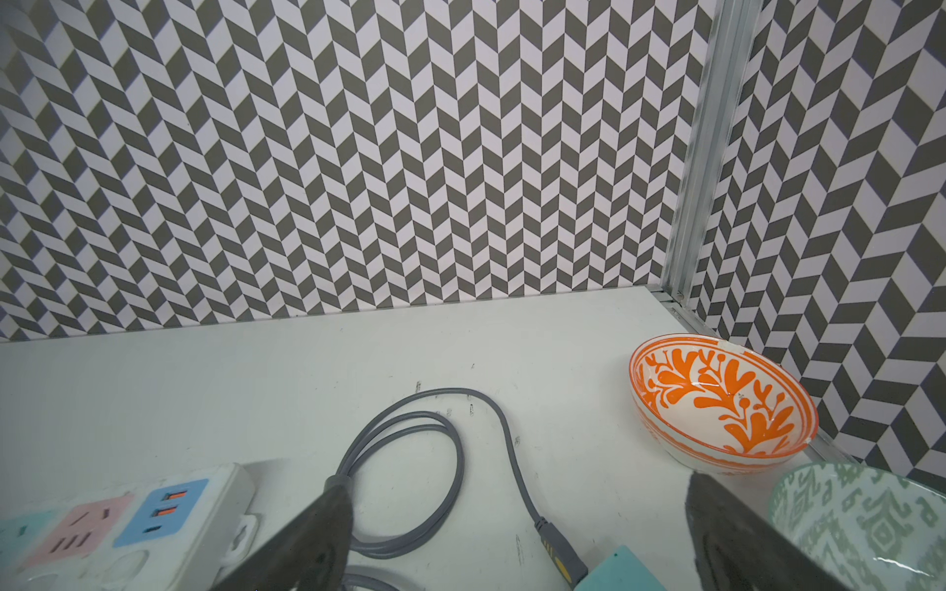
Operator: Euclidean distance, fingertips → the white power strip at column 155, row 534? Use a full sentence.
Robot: The separation between the fingertips and the white power strip at column 155, row 534 measures 26.5 centimetres.
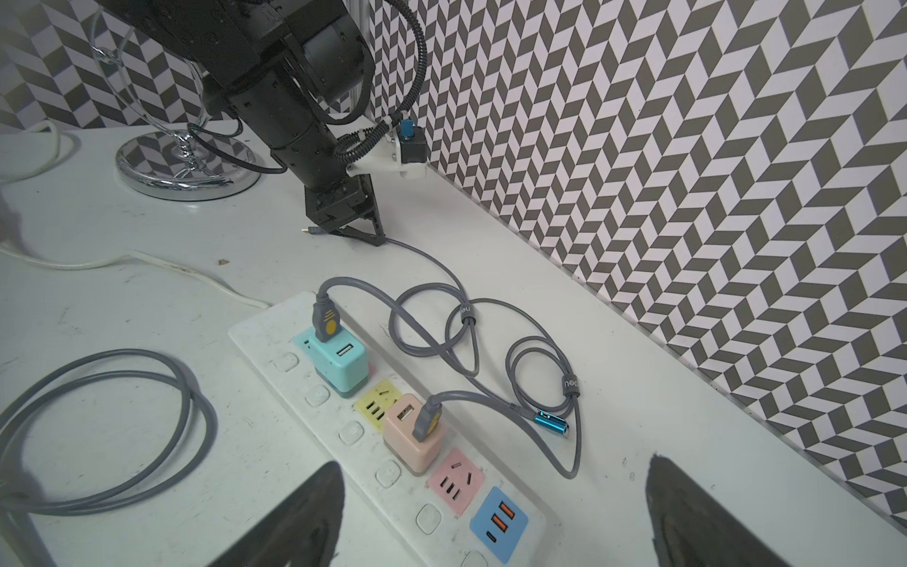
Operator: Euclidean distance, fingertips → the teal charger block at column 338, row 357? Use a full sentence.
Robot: The separation between the fingertips and the teal charger block at column 338, row 357 measures 18.0 centimetres.
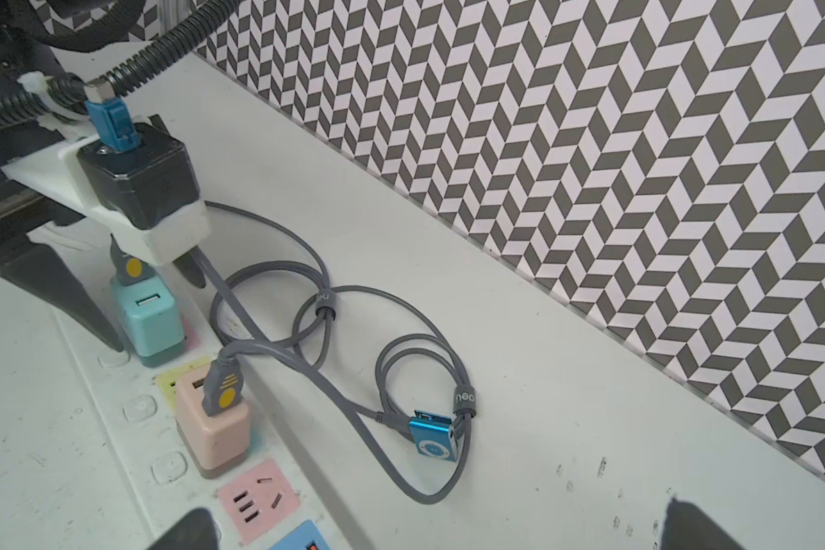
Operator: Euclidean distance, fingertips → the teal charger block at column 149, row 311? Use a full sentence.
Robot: The separation between the fingertips and the teal charger block at column 149, row 311 measures 24.9 centimetres.
